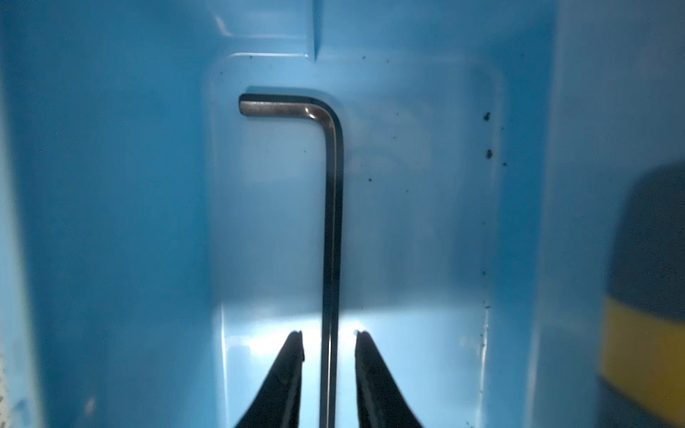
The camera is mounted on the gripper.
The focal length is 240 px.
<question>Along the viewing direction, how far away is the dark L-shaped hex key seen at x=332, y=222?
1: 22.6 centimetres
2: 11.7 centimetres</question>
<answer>2: 11.7 centimetres</answer>
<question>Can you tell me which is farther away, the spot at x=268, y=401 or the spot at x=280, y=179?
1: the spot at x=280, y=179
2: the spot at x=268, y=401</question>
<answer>1: the spot at x=280, y=179</answer>
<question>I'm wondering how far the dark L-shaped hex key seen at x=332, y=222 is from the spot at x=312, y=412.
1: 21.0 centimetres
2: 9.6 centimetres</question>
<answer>2: 9.6 centimetres</answer>
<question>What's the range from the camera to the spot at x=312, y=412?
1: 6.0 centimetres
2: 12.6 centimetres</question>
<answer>2: 12.6 centimetres</answer>
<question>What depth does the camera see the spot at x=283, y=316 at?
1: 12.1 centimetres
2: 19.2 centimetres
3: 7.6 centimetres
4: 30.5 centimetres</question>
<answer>1: 12.1 centimetres</answer>
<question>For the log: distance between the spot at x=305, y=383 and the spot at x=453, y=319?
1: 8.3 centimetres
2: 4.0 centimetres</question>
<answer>1: 8.3 centimetres</answer>
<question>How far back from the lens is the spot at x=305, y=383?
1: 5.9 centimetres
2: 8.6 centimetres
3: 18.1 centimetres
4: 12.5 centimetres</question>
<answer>4: 12.5 centimetres</answer>
